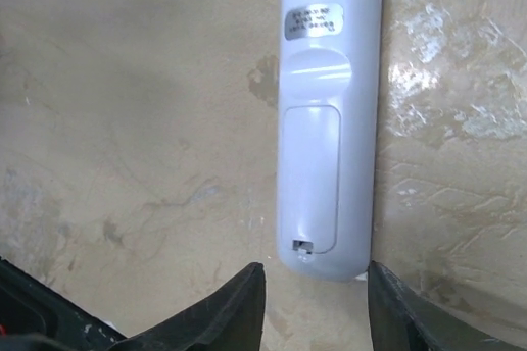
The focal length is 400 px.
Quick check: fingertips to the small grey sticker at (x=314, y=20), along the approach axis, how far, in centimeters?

8.4 cm

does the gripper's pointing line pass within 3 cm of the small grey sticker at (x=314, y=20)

no

